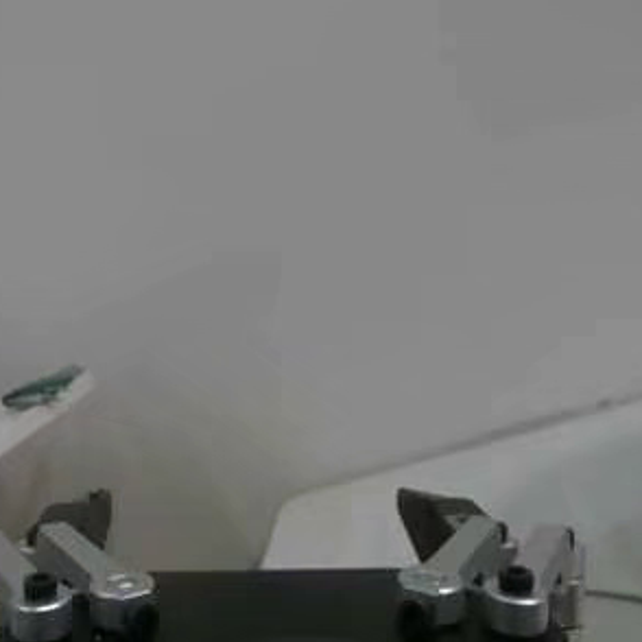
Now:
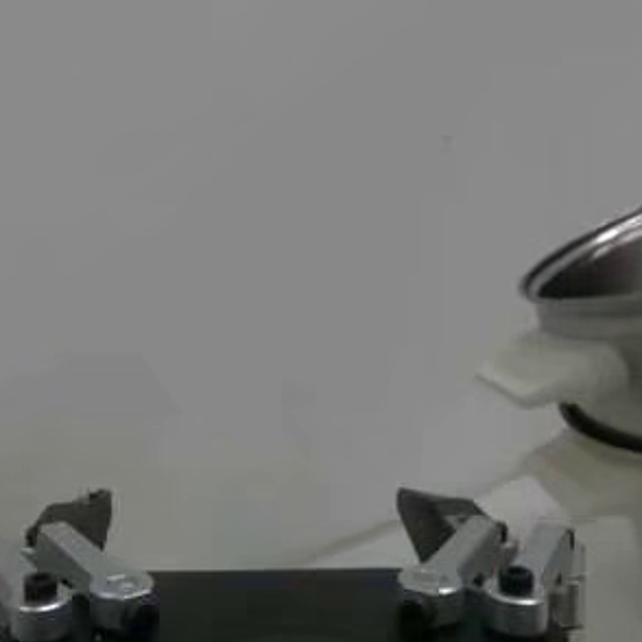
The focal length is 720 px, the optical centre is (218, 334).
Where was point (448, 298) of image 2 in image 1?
out of view
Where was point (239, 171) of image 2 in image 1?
[423, 44]
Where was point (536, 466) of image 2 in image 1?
out of view
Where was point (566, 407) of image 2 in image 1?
out of view
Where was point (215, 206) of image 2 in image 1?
[395, 82]
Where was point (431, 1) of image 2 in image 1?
out of view
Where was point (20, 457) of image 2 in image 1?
[183, 329]
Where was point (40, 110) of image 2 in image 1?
out of view
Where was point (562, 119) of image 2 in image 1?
out of view
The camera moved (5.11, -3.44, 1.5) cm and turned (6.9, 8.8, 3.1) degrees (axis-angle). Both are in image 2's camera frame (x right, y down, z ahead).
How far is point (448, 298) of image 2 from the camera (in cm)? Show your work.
Match in image 1: out of view, so can't triangulate
Estimated depth ~ 67.4 cm
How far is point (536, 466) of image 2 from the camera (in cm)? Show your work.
Match in image 1: out of view, so can't triangulate
Estimated depth ~ 39.0 cm
